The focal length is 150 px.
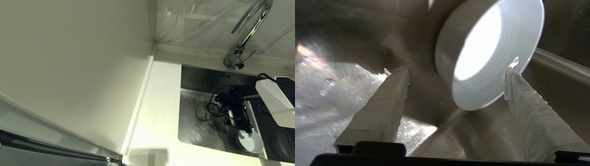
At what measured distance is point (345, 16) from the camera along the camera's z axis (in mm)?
99

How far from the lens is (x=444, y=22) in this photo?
0.147 meters

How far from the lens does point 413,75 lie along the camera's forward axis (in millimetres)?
161

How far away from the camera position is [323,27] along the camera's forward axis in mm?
96

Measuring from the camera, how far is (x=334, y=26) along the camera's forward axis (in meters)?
0.098
